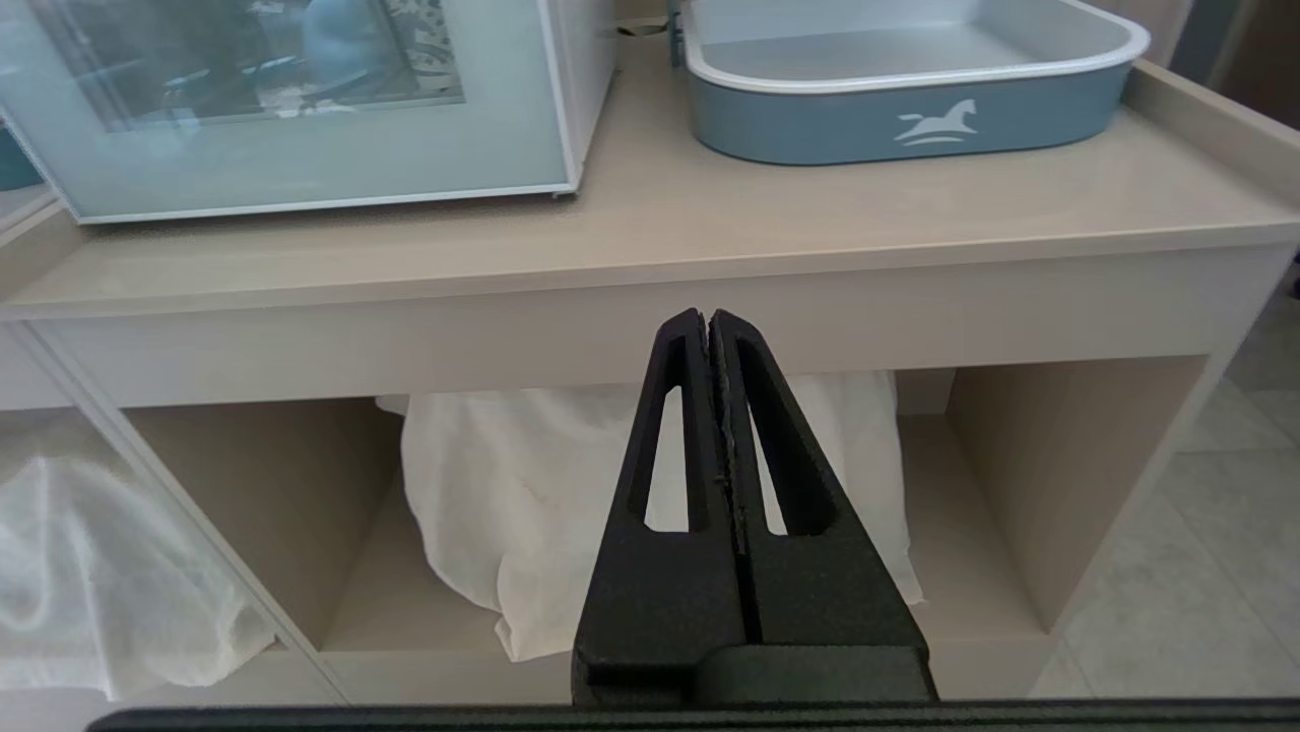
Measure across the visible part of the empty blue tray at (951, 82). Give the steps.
Real size: about 31.3 cm
Endpoints: (689, 82), (1125, 82)
Apparent size = 1125 - 689 = 436 px
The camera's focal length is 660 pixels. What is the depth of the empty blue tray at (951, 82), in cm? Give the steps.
Depth = focal length * real size / apparent size = 660 * 31.3 / 436 = 47.4 cm
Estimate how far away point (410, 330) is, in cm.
44.2
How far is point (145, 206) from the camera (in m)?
0.47
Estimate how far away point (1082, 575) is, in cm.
63.7
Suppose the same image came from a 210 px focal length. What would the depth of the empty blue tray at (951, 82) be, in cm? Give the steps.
Depth = focal length * real size / apparent size = 210 * 31.3 / 436 = 15.1 cm
